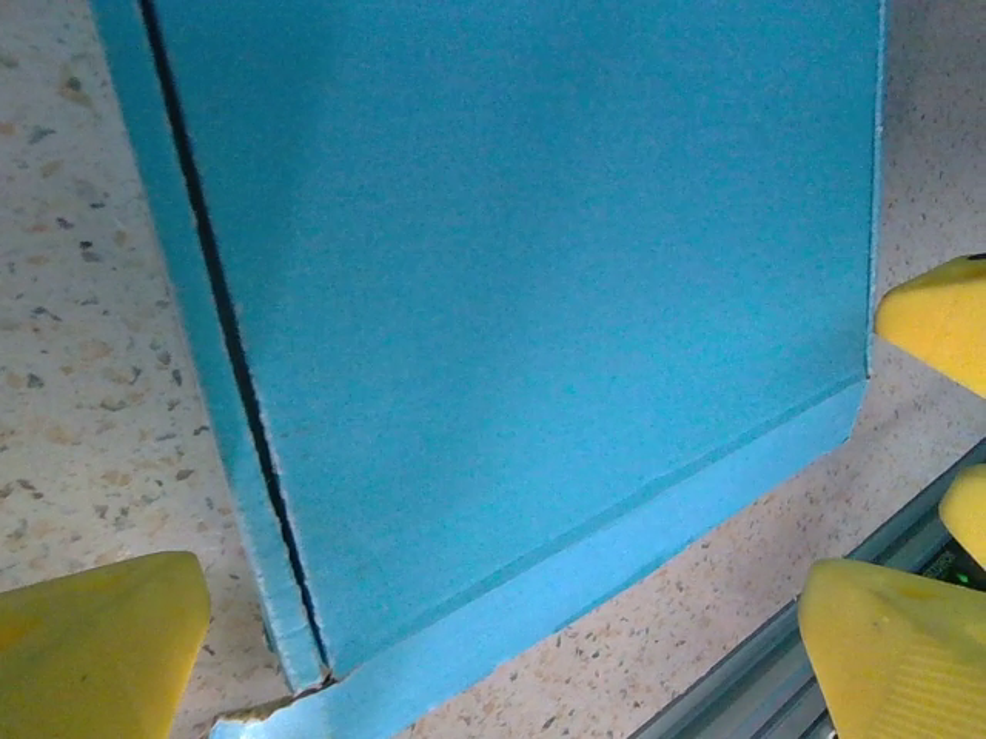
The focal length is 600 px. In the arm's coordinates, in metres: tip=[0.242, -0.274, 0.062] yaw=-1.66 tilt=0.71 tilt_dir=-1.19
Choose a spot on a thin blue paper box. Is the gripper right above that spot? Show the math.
Thin blue paper box: at (521, 265)
Spot straight below the gripper: (427, 535)
Offset right in the image ≈ 0.022 m
Offset up in the image ≈ 0.049 m
Image right, in the arm's axes = (cos(yaw), sin(yaw)) = (cos(-1.66), sin(-1.66)) = (-0.089, -0.996)
Image up, in the arm's axes = (-sin(yaw), cos(yaw)) = (0.996, -0.089)
Move = offset right × image right + offset up × image up = 0.022 × (-0.089, -0.996) + 0.049 × (0.996, -0.089) = (0.047, -0.026) m
Goal = tip + move = (0.242, -0.274) + (0.047, -0.026) = (0.289, -0.300) m
Length of the move = √(0.047² + (-0.026)²) = 0.054 m
Lined up (within 0.02 m)? 0.054 ≥ 0.02, so no
